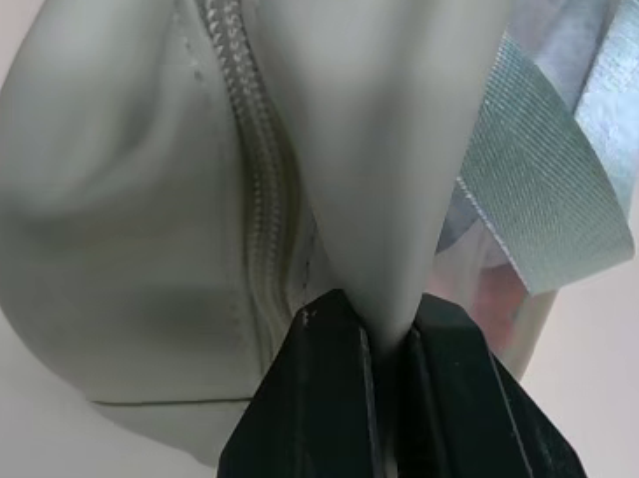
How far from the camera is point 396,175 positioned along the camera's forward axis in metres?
0.077

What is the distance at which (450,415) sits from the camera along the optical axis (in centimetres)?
6.6

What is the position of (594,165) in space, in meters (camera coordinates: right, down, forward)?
(0.046, -0.012, 0.116)

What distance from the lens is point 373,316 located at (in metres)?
0.081

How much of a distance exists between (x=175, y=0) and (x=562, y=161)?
6.5 cm

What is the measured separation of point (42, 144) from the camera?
0.308 ft

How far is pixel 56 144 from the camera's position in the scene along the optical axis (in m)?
0.094

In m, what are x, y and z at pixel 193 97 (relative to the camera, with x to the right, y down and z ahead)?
(-0.016, -0.018, 0.090)

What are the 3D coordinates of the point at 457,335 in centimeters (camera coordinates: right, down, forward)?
(1.5, 1.1, 7.5)

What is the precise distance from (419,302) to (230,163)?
0.032 m

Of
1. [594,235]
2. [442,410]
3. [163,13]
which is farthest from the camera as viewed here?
[594,235]

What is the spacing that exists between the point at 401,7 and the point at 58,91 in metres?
0.047

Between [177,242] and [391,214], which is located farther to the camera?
[177,242]

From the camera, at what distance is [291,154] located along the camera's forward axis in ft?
0.292

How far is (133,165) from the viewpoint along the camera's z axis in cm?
9.5

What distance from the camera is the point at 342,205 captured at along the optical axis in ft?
0.263

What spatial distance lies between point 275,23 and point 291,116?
0.036 feet

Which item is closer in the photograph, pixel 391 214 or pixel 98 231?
pixel 391 214

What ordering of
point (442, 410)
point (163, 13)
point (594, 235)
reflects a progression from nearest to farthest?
point (442, 410)
point (163, 13)
point (594, 235)

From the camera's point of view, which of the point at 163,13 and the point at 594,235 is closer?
the point at 163,13

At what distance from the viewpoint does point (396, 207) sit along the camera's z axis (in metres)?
0.077

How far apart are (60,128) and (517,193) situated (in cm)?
7.1
